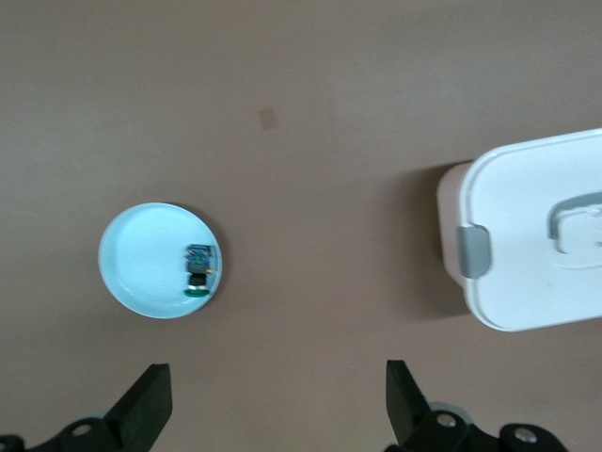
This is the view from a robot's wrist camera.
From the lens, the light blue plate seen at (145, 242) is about 0.57 m away.
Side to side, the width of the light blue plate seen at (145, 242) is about 0.19 m.
